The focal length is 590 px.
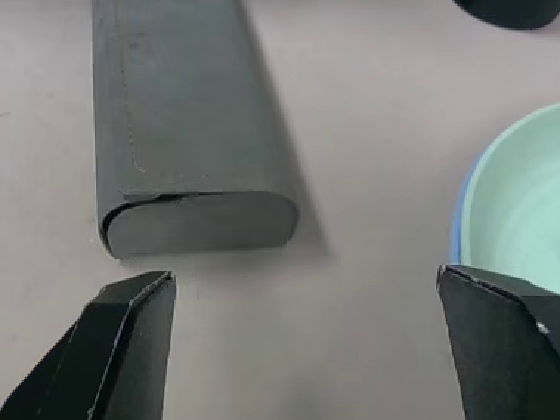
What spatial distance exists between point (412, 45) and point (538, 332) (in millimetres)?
206

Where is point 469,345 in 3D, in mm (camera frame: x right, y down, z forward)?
(30, 21, 92)

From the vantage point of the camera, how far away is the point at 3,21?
0.231 meters

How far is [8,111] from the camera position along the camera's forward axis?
0.201 metres

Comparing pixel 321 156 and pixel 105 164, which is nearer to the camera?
pixel 105 164

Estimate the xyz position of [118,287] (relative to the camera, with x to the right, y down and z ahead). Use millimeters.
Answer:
(-25, 12, 88)

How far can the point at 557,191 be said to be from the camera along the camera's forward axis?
0.644 feet

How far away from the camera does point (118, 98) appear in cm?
17.9

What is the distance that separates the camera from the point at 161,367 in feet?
0.298

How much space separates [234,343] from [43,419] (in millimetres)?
101

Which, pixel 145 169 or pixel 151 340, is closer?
pixel 151 340

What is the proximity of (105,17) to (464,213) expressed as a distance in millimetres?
142

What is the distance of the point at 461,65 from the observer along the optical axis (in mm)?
254

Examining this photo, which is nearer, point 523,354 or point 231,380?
point 523,354

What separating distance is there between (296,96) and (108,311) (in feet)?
0.547

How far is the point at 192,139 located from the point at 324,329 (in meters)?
0.068

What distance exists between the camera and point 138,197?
6.12 inches

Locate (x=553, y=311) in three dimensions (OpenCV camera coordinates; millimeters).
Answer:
(35, 13, 76)

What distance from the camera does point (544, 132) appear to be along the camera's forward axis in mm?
193

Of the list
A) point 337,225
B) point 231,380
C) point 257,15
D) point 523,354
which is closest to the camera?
point 523,354

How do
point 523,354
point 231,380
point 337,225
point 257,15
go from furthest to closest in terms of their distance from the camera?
point 257,15 > point 337,225 > point 231,380 > point 523,354

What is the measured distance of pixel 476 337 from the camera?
0.089m

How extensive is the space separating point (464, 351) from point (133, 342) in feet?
0.173
